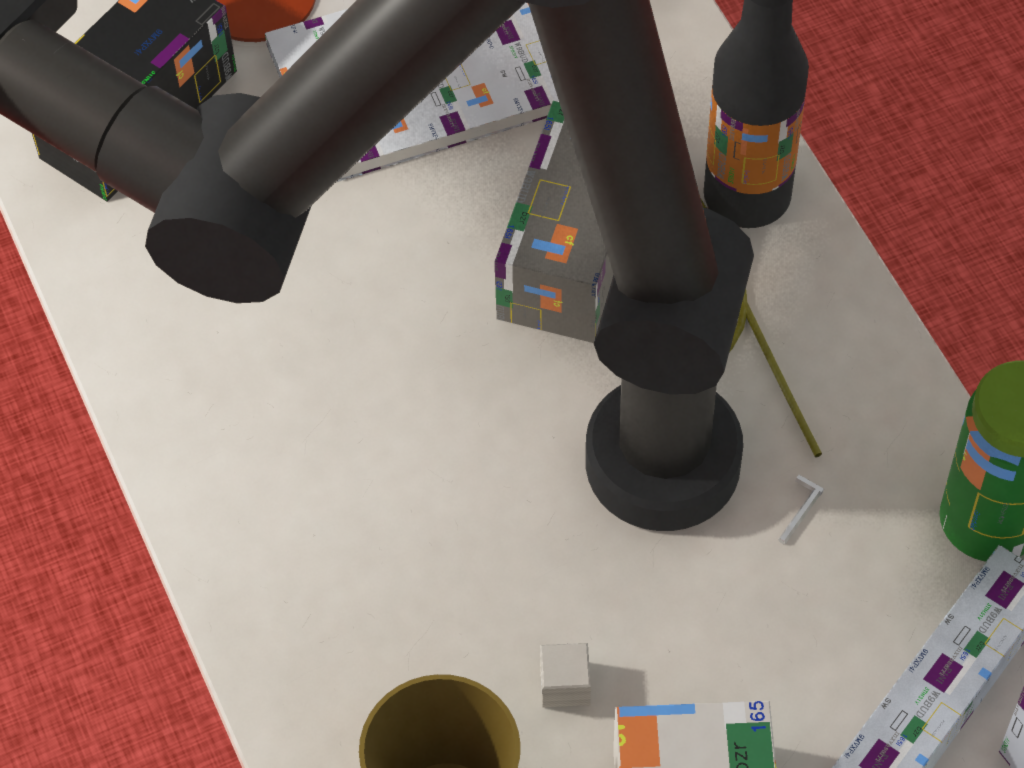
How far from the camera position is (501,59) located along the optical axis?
177.6cm

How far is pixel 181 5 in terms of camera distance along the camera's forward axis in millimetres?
1731

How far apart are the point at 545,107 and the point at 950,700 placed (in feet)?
1.69

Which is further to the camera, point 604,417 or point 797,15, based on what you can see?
point 797,15

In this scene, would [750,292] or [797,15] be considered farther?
[797,15]

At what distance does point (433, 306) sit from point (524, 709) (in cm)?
29.6

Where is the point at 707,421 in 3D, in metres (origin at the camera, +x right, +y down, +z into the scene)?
(0.119, 0.023, 1.545)

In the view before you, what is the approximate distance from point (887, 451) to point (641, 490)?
0.17 m

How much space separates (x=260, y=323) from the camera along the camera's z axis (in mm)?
1685

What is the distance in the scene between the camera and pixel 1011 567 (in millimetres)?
1542

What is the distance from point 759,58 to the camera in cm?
157.9

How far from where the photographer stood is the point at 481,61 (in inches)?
69.90

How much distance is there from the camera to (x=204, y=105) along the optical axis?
134.0 centimetres

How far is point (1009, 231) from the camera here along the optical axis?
2477 mm

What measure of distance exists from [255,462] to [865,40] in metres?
1.17

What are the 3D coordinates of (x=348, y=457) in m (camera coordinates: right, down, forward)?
(-0.105, 0.047, 1.632)

